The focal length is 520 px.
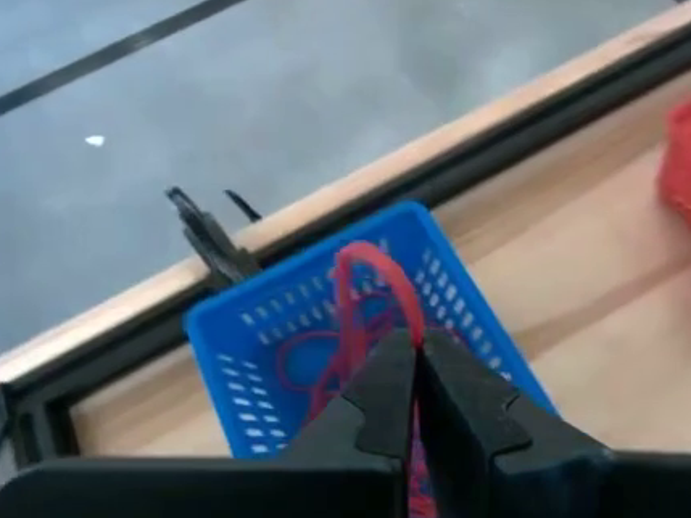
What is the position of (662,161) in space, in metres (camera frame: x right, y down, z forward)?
(0.159, -0.049, 0.253)

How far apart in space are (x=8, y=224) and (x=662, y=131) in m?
1.553

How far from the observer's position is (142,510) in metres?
0.036

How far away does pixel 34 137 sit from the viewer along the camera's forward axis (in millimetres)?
1520

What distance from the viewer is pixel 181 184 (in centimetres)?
138.3

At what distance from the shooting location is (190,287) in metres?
0.272

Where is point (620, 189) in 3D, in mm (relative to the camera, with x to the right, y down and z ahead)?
(150, -38, 277)

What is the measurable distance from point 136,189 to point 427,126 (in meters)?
0.782

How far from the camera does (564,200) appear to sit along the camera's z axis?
0.279 m

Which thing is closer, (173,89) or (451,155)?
(451,155)

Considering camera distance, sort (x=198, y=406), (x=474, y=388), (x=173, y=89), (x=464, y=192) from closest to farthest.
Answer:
(x=474, y=388), (x=198, y=406), (x=464, y=192), (x=173, y=89)

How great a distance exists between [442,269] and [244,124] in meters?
1.304

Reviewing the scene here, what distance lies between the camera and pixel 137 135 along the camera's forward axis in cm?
146.9

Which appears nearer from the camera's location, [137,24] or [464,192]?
[464,192]

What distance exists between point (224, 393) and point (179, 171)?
128.6 cm

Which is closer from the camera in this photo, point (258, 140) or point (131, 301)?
point (131, 301)

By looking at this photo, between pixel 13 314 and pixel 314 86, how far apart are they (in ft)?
3.163

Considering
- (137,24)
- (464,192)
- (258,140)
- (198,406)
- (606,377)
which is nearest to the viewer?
(606,377)

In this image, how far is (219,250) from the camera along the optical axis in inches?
10.10

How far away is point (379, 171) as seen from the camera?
0.928 feet

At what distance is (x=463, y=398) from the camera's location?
7.3cm

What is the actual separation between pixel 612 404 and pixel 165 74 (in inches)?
62.31

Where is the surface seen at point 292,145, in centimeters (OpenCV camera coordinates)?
(-13.8, -29.8, 138.3)
